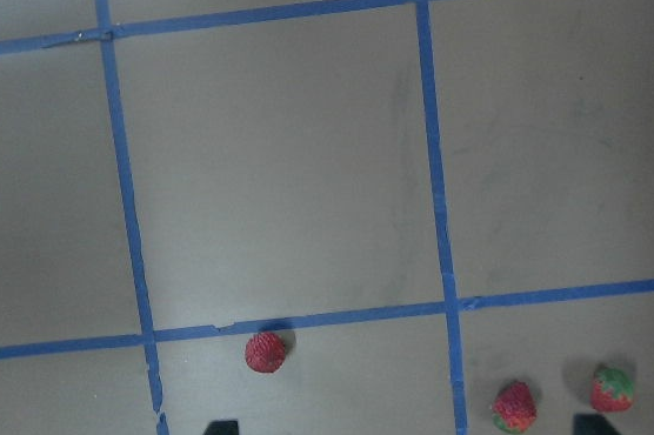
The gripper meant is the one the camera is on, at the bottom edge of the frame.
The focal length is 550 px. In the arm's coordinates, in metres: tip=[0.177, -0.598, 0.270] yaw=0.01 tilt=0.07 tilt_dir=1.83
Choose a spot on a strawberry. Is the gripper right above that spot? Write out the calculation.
Strawberry: at (612, 395)
Going straight down, the gripper lands at: (386, 291)
Gap right in the picture: about 0.168 m
Gap up in the picture: about -0.078 m
Picture right, in the arm's axes = (cos(yaw), sin(yaw)) = (cos(0.01), sin(0.01)) = (1.000, 0.010)
Picture up, in the arm's axes = (-sin(yaw), cos(yaw)) = (-0.010, 1.000)
Move = gap right * picture right + gap up * picture up = 0.168 * (1.000, 0.010) + (-0.078) * (-0.010, 1.000) = (0.169, -0.076) m
Target = tip + move = (0.177, -0.598) + (0.169, -0.076) = (0.346, -0.674) m
Distance to move = sqrt(0.169^2 + (-0.076)^2) = 0.185 m
Lined up (within 0.02 m)? 0.185 >= 0.02, so no
